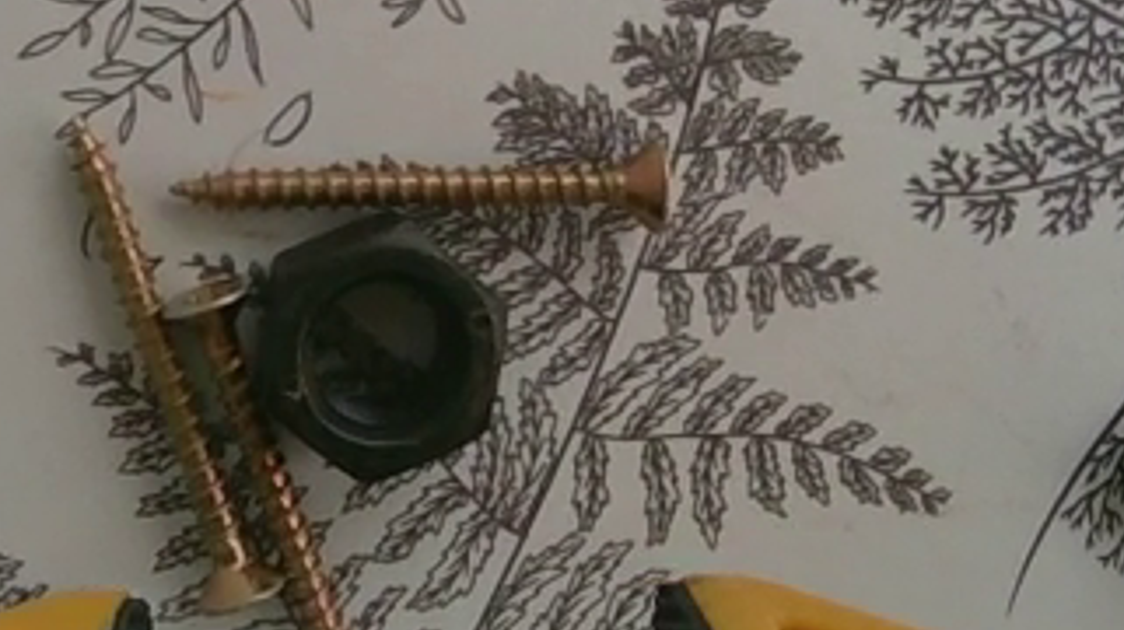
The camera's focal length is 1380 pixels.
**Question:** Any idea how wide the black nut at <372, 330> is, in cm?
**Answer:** 2.0 centimetres

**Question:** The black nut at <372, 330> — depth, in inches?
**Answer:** 4.2 inches

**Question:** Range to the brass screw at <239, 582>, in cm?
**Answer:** 10.9 centimetres

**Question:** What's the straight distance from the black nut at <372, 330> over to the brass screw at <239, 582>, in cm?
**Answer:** 2.3 centimetres

